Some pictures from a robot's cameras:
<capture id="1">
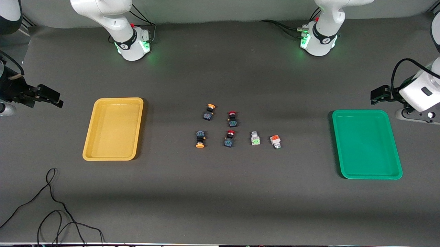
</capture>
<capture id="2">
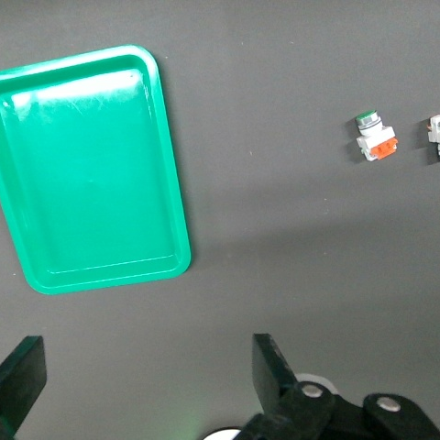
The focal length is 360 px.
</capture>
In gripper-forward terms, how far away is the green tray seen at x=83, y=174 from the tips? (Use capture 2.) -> 38.1 centimeters
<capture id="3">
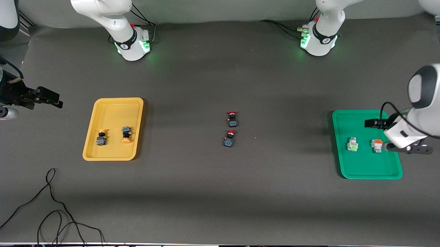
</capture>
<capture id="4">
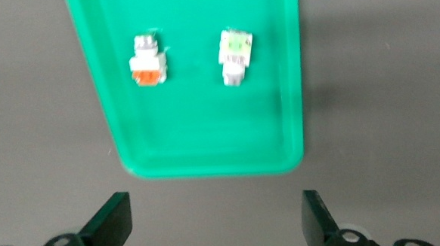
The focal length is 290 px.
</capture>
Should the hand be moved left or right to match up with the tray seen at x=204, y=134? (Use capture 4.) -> Left
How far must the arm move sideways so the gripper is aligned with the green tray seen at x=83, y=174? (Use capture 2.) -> Left 12.5 centimeters
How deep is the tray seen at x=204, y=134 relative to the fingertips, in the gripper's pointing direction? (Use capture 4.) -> 26.9 centimeters
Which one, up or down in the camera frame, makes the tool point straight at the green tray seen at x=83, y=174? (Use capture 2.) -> Up
